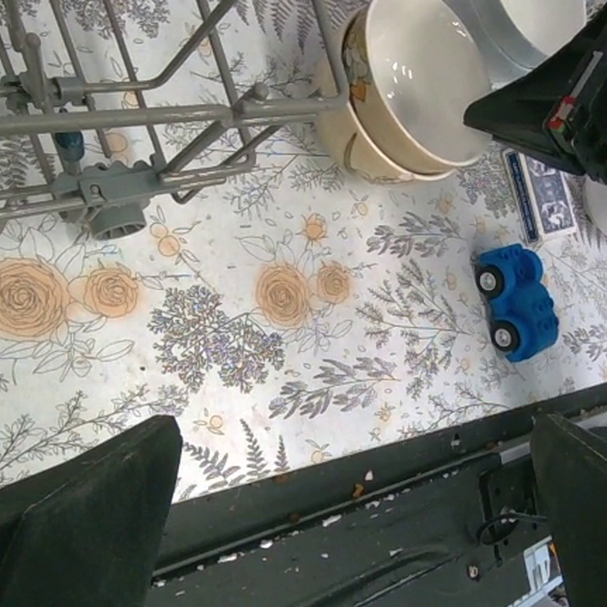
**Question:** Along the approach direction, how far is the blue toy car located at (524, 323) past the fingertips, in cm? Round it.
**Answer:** Close to 25 cm.

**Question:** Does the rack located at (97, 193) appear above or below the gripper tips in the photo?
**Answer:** The rack located at (97, 193) appears above the gripper tips in the photo.

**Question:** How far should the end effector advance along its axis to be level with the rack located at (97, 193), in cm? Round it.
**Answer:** Approx. 11 cm.

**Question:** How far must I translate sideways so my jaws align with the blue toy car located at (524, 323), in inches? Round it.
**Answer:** Close to 5 in to the right.

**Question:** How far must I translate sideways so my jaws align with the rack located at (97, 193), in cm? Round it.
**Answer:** About 10 cm to the left.

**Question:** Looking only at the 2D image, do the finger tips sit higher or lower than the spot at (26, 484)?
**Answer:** In the 2D image, the finger tips appear higher than the spot at (26, 484).

